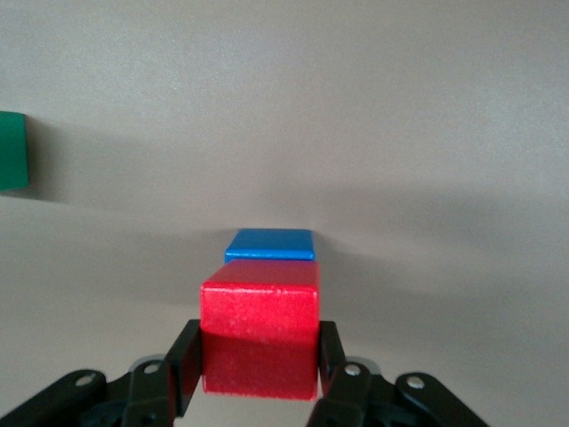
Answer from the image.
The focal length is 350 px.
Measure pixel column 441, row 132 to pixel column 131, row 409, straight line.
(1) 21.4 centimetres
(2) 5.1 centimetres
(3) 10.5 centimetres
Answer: 1
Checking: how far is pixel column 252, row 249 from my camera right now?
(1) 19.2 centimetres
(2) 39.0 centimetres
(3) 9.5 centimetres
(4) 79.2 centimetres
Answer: 1
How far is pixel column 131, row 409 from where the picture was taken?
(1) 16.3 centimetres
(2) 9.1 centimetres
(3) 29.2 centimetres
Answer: 2
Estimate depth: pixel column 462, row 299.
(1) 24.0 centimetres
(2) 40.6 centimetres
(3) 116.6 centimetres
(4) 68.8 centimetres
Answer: 1
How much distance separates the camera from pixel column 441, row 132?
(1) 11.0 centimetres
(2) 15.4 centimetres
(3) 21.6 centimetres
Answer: 3
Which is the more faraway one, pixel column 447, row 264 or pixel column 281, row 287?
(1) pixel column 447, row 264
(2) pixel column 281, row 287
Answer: 1
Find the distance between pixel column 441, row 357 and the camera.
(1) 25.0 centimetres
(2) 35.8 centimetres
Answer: 1
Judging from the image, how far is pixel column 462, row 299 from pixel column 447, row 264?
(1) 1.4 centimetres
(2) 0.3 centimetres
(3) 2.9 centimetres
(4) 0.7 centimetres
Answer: 3
